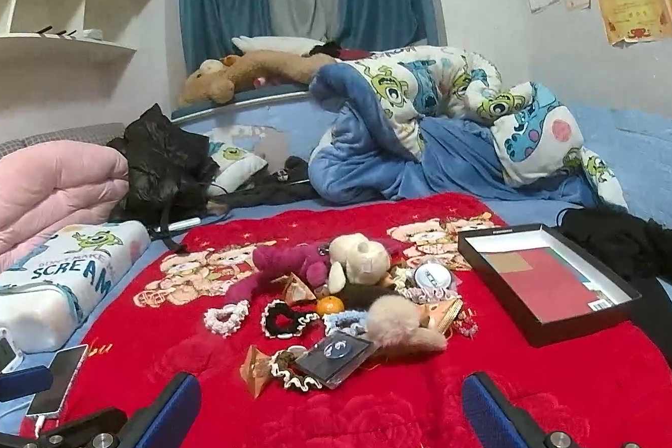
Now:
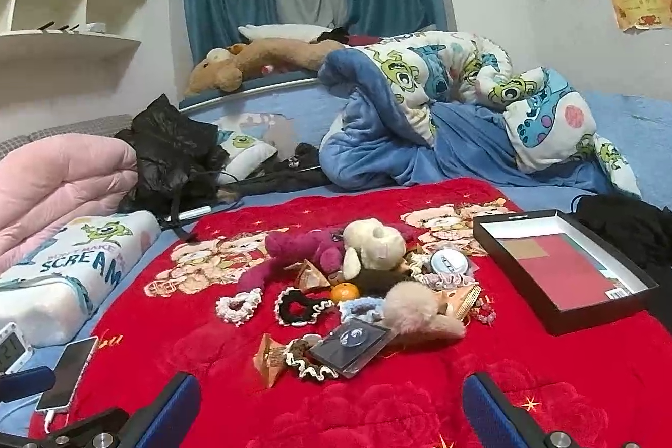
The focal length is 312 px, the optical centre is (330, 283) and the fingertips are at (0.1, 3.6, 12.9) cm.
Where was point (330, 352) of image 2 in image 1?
[315, 364]
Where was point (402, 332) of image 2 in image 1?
[385, 345]
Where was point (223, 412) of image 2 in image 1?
[211, 420]
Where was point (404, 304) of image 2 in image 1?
[387, 317]
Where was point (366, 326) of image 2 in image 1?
[350, 339]
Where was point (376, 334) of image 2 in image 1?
[359, 346]
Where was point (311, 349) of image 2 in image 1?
[295, 361]
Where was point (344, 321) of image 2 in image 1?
[328, 333]
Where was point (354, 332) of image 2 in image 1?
[338, 344]
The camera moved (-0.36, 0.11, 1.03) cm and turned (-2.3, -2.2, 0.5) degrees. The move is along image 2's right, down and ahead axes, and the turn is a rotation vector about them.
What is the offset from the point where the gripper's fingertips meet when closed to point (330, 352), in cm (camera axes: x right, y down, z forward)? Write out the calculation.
Match in image 1: (315, 364)
Lens distortion: small
Corrected for the turn = (315, 364) rotated by (2.3, 2.2, -0.5) degrees = (328, 351)
Shift in x = 328 - 330 = -2 px, too small to triangulate
Depth by eye ≈ 31.9 cm
Right of the camera = (x - centre x) * depth / focal length = (330 - 330) * 31.9 / 312 = 0.0 cm
Down from the camera = (y - centre y) * depth / focal length = (352 - 283) * 31.9 / 312 = 7.1 cm
Offset = (right, down, depth) - fingertips = (0.0, 7.1, 31.9) - (0.1, 3.6, 12.9) = (-0.1, 3.5, 19.0) cm
Is that point where the fingertips would close? no
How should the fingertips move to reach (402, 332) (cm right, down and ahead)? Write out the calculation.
Match in image 1: (385, 345)
Lens distortion: small
Corrected for the turn = (385, 345) rotated by (2.3, 2.2, -0.5) degrees = (397, 332)
Shift in x = 397 - 402 = -5 px, too small to triangulate
Depth by eye ≈ 30.7 cm
Right of the camera ≈ 7.3 cm
Down from the camera ≈ 5.0 cm
Offset = (right, down, depth) - fingertips = (7.3, 5.0, 30.7) - (0.1, 3.6, 12.9) = (7.2, 1.4, 17.8) cm
Is that point where the fingertips would close? no
